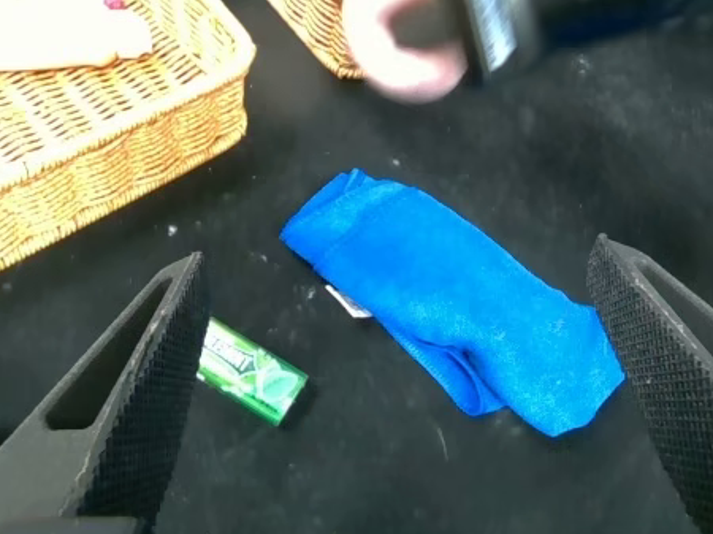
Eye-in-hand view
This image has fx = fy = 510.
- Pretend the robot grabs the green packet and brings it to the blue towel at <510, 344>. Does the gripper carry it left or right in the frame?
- Right
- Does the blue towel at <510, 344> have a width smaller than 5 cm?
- No
